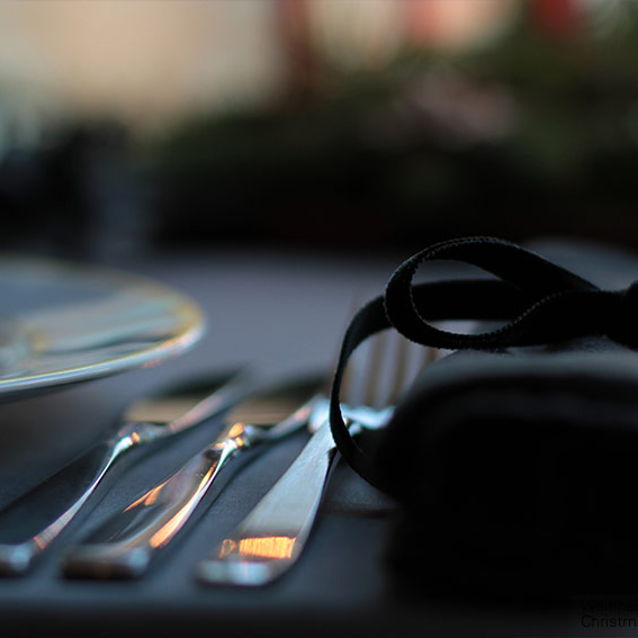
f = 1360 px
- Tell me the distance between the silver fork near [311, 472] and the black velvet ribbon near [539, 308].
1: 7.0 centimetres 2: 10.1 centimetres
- 1
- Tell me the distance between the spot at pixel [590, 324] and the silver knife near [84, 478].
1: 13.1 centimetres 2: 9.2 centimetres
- 1
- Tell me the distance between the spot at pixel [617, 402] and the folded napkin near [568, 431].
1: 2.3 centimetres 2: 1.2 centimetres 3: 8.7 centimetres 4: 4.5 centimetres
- 2
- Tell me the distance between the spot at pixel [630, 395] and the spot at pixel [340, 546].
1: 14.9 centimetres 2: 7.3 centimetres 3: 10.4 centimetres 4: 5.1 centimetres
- 2
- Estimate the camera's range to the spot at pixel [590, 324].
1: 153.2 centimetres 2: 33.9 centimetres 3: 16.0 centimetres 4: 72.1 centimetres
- 2
